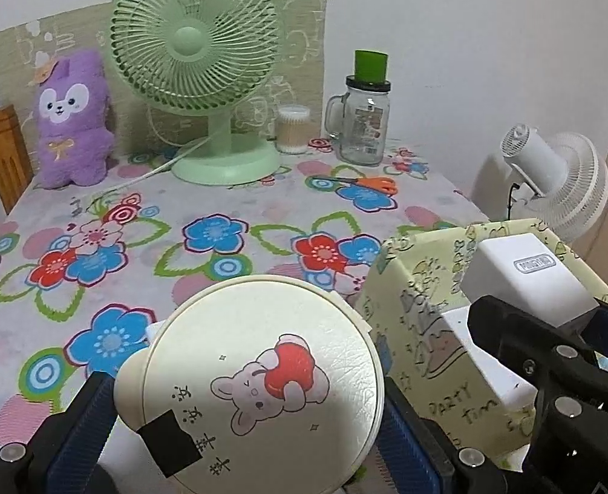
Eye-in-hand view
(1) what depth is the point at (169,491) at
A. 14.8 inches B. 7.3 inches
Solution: B
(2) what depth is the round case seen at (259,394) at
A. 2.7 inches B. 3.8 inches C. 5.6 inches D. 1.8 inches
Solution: B
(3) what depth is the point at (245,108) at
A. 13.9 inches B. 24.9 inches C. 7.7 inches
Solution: B
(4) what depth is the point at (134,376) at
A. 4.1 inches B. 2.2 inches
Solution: A
